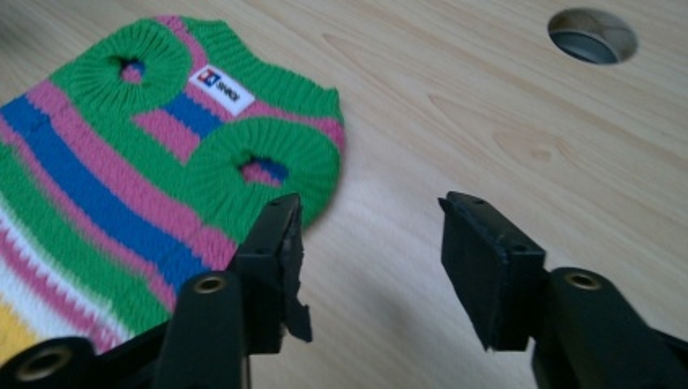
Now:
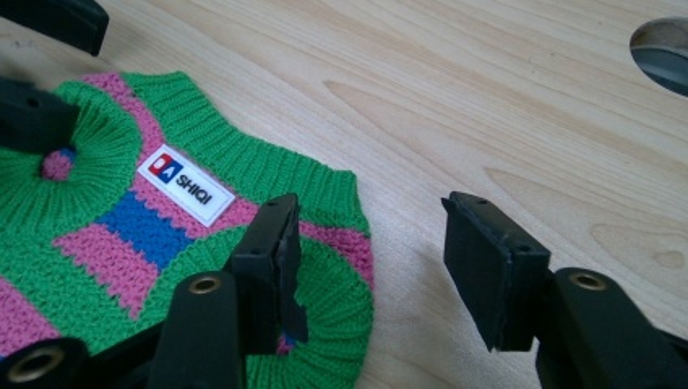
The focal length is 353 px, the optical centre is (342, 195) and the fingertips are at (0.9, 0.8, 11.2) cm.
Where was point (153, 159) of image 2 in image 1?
[200, 72]
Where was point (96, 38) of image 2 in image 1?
out of view
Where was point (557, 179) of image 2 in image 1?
[477, 104]
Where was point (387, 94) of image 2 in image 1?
[366, 45]
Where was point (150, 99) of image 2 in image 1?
[199, 35]
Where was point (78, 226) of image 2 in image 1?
[147, 109]
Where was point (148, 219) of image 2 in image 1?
[195, 109]
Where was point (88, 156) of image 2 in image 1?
[154, 68]
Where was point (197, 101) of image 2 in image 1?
[232, 39]
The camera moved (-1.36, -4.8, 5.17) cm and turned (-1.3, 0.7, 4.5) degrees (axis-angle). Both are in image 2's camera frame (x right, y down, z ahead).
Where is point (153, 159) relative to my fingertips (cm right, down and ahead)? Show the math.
In image 1: (200, 72)
Lens distortion: small
Without the rotation = (200, 72) rotated by (1.3, -0.7, -4.5) degrees = (184, 74)
Parallax in y = 74 - 159 = -85 px
Pixels from centre = 74 - 195 = -121 px
Depth = (focal length · move down - pixels from centre · move ahead) / parallax = (353 · (-4.8) - (-121) · 5.17) / (-85) = (-1694.4 - (-625.57)) / (-85) = -1068.83 / (-85) = 12.6 cm
Right of the camera = (x - centre x) · depth / focal length = (153 - 342) · 12.6 / 353 = -6.7 cm
Down from the camera = (y - centre y) · depth / focal length = (159 - 195) · 12.6 / 353 = -1.3 cm
Offset = (right, down, depth) - fingertips = (-6.7, -1.3, 12.6) - (0.9, 0.8, 11.2) = (-7.6, -2.1, 1.4) cm
Between the fingers? no
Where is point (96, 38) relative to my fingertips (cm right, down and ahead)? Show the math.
In image 1: out of view, so can't triangulate
Depth ≈ 15.0 cm
Right of the camera ≈ -10.6 cm
Down from the camera ≈ -6.8 cm
Offset = (right, down, depth) - fingertips = (-10.6, -6.8, 15.0) - (0.9, 0.8, 11.2) = (-11.5, -7.6, 3.8) cm
Between the fingers? no
